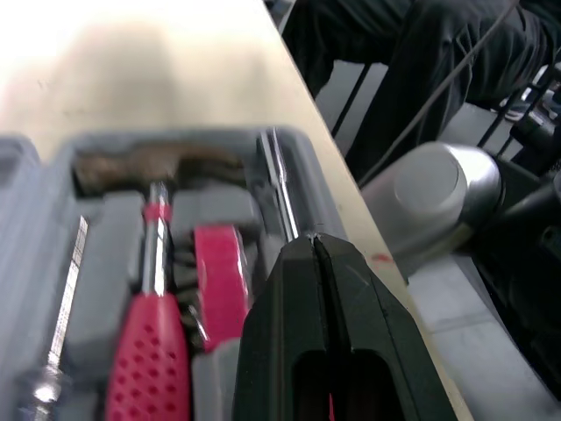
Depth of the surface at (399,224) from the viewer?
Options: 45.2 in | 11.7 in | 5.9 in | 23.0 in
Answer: 11.7 in
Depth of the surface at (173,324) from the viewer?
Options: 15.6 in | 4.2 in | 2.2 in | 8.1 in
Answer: 4.2 in
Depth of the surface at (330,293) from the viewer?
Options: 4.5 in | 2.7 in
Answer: 2.7 in
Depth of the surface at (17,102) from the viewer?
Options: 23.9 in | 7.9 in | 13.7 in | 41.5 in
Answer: 7.9 in
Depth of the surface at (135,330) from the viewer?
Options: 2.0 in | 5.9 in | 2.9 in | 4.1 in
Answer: 4.1 in
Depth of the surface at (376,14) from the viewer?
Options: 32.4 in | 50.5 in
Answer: 32.4 in
